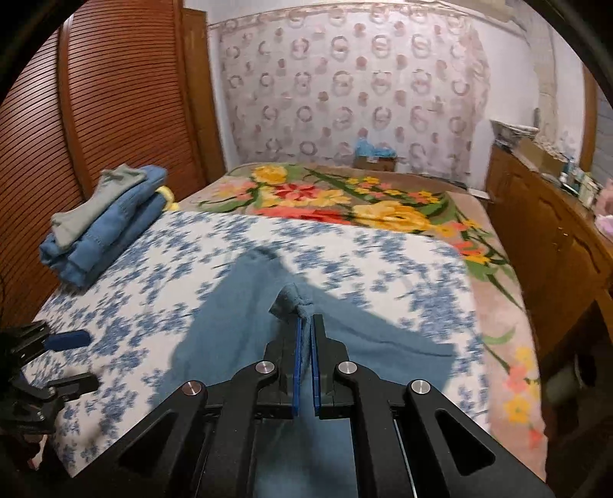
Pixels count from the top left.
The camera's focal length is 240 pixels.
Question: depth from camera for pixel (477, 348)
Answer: The camera is 17.1 cm from pixel (477, 348).

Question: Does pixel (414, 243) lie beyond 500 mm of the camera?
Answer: no

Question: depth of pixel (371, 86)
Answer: Looks like 138.1 cm.

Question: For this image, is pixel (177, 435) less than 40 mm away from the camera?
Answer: no

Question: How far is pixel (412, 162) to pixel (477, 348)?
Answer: Around 189.2 cm.

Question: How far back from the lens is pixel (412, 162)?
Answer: About 165.9 cm.

